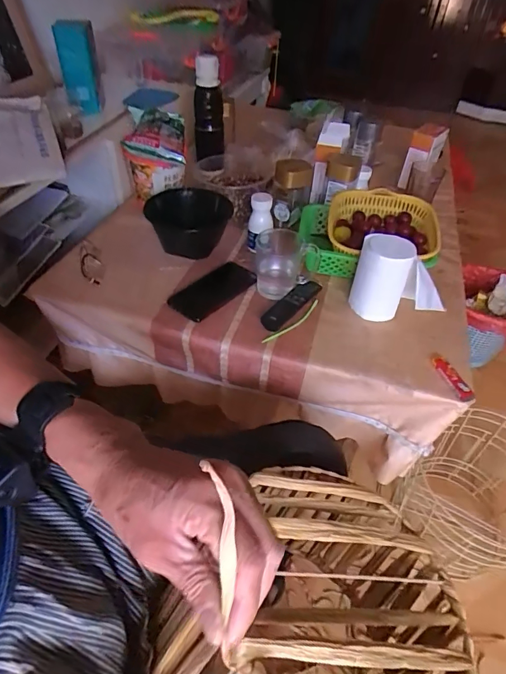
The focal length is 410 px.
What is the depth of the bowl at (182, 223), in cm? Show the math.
Edge pixels: (143, 211), (233, 211)
Physical span across the line of sight ≈ 18.2 cm
Apparent span = 233 - 143 = 90 px
Depth = focal length × physical span / apparent span = 410 × 18.2 / 90 = 82.9 cm
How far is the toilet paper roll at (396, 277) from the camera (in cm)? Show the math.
Edge pixels: (348, 301), (441, 301)
Physical span across the line of sight ≈ 15.4 cm
Apparent span = 441 - 348 = 93 px
Depth = focal length × physical span / apparent span = 410 × 15.4 / 93 = 67.9 cm
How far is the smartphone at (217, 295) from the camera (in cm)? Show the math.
Edge pixels: (179, 313), (246, 268)
Physical span across the line of sight ≈ 14.4 cm
Apparent span = √((246 - 179)² + (313 - 268)²) = 81 px
Depth = focal length × physical span / apparent span = 410 × 14.4 / 81 = 72.9 cm
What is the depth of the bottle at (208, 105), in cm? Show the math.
Edge pixels: (206, 54), (210, 171)
Physical span across the line of sight ≈ 28.0 cm
Apparent span = √((210 - 206)² + (171 - 54)²) = 117 px
Depth = focal length × physical span / apparent span = 410 × 28.0 / 117 = 98.1 cm
